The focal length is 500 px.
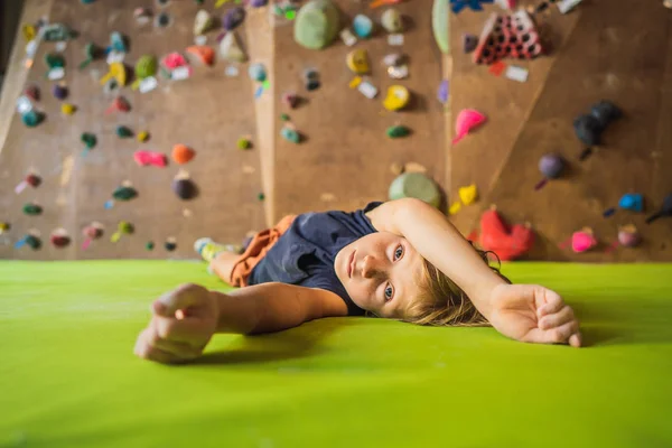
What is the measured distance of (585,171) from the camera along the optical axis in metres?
2.32

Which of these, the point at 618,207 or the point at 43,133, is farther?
the point at 43,133

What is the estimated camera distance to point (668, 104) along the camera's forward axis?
7.45 feet

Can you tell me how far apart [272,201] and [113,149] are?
109cm

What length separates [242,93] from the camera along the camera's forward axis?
284 cm

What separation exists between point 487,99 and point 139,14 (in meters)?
2.10

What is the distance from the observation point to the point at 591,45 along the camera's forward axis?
7.54ft

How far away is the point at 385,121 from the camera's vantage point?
2611mm

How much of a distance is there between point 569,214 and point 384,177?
902 mm

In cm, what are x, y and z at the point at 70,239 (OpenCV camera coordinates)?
(-163, 9, 305)

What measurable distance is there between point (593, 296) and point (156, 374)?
3.47ft

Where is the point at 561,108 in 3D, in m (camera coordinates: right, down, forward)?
(1.05, -0.54, 2.33)

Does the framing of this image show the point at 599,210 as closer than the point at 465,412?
No

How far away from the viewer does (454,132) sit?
242cm

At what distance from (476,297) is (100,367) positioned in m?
0.53

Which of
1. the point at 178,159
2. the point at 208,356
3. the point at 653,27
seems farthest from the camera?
the point at 178,159

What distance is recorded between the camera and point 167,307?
0.53 meters

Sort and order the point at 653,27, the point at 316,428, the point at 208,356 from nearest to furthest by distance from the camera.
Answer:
the point at 316,428 → the point at 208,356 → the point at 653,27

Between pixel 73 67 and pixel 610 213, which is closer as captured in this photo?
pixel 610 213

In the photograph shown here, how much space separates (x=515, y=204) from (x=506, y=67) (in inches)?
25.4

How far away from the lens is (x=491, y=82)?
2.38m

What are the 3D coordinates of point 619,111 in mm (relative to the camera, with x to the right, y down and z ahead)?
(1293, -513, 2273)

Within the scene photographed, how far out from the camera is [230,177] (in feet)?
9.37
